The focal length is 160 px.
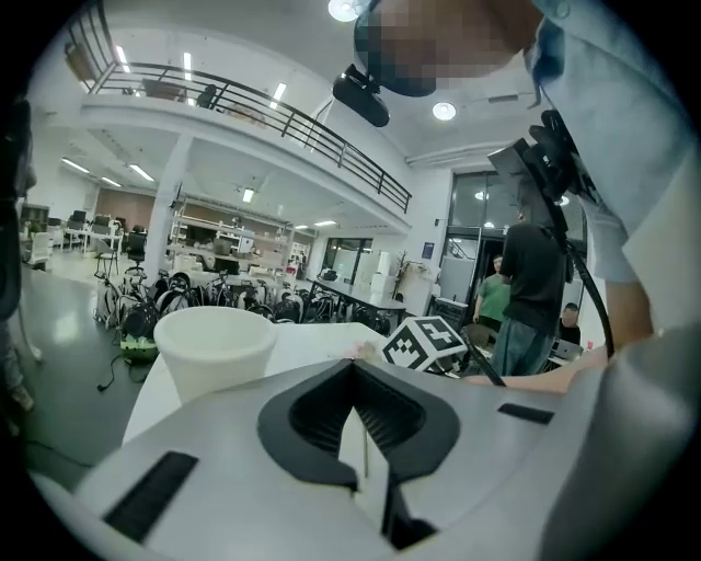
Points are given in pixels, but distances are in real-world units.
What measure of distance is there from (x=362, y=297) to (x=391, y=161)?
432.3cm

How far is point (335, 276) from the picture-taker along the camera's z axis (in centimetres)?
548.5

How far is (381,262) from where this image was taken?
185.61 inches

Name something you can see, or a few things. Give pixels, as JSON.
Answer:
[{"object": "white vase", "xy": [217, 348]}]

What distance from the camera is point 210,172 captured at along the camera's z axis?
8.622 ft

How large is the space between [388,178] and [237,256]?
392.8 cm

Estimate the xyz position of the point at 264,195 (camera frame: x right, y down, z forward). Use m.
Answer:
(-2.338, -2.317, 3.953)

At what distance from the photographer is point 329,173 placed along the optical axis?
272.5cm

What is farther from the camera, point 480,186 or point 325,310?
point 480,186

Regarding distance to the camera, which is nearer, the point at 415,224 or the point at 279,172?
the point at 279,172

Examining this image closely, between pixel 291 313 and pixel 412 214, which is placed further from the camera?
pixel 412 214

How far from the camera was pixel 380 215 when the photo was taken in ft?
12.479

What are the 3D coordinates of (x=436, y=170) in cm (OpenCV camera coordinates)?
(253.6, -321.3, 399.4)

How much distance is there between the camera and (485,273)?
327.9 centimetres

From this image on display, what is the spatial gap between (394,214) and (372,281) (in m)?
1.926

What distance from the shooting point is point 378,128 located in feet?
11.112

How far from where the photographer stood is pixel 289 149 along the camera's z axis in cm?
216.1

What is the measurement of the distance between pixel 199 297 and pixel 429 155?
19.336ft
